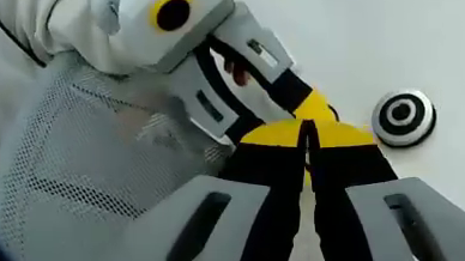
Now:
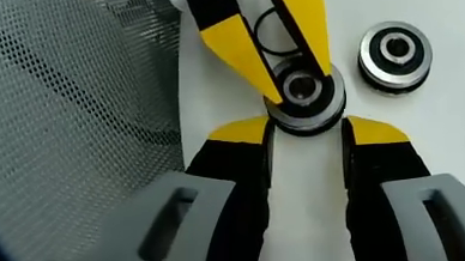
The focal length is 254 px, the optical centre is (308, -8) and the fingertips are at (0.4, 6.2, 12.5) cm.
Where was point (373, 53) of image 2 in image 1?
[383, 124]
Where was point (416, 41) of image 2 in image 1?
[415, 100]
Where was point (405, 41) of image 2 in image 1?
[406, 104]
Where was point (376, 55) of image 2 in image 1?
[387, 125]
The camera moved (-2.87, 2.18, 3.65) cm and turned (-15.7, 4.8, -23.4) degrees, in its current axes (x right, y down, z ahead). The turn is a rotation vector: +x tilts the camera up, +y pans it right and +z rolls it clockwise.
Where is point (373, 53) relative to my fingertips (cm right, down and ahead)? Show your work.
In image 1: (383, 124)
Lens distortion: noticeable, but triangulation still works here
Corrected for the turn = (383, 124) rotated by (15.7, -4.8, 23.4) degrees = (316, 58)
Parallax in x = 316 - 373 = -57 px
Pixels from centre = 316 - 308 = 8 px
Depth = (focal length · move right - pixels from centre · move ahead) / parallax = (254 · (-2.87) - 8 · 3.65) / (-57) = (-728.98 - 29.2) / (-57) = -758.18 / (-57) = 13.3 cm
Right of the camera ≈ 3.5 cm
Down from the camera ≈ 3.4 cm
Offset = (right, down, depth) - fingertips = (3.5, 3.4, 13.3) - (0.4, 6.2, 12.5) = (3.1, -2.8, 0.8) cm
Would the fingertips close on that exact spot? no
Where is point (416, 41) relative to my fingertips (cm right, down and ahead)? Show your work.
In image 1: (415, 100)
Lens distortion: noticeable, but triangulation still works here
Corrected for the turn = (415, 100) rotated by (15.7, -4.8, 23.4) degrees = (351, 50)
Parallax in x = 351 - 416 = -65 px
Pixels from centre = 351 - 308 = 43 px
Depth = (focal length · move right - pixels from centre · move ahead) / parallax = (254 · (-2.87) - 43 · 3.65) / (-65) = (-728.98 - 156.95) / (-65) = -885.93 / (-65) = 13.6 cm
Right of the camera ≈ 6.3 cm
Down from the camera ≈ 2.9 cm
Offset = (right, down, depth) - fingertips = (6.3, 2.9, 13.6) - (0.4, 6.2, 12.5) = (5.9, -3.3, 1.1) cm
Would the fingertips close on that exact spot? no
